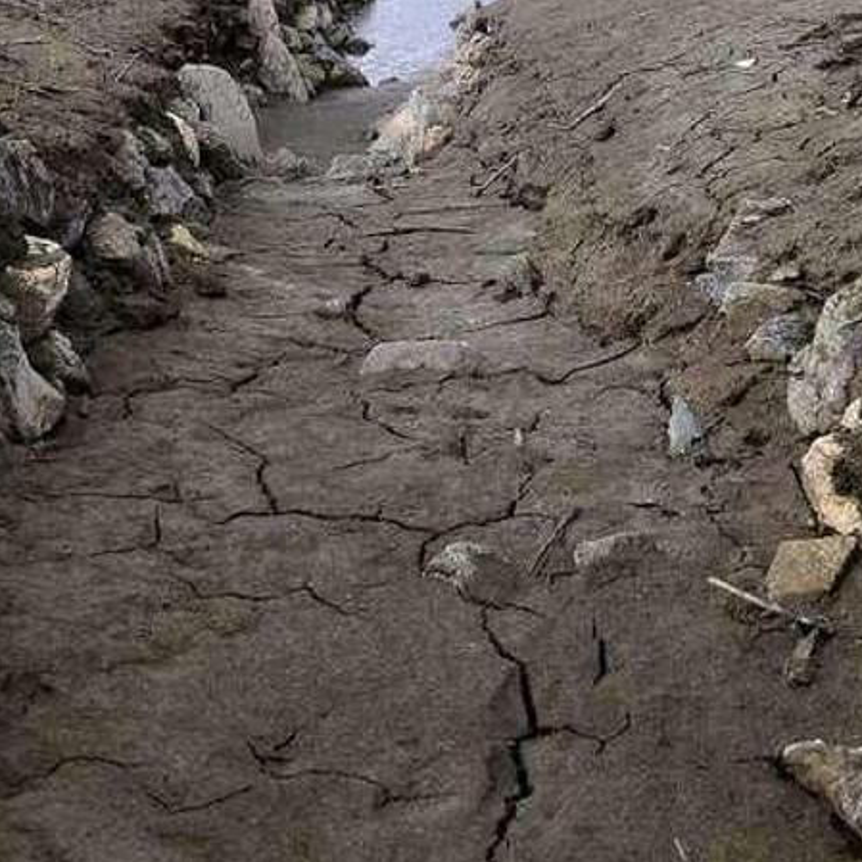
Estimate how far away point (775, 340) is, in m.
5.52
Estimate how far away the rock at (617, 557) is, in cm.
452.7
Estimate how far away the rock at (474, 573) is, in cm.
453.1
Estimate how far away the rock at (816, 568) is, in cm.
430.5
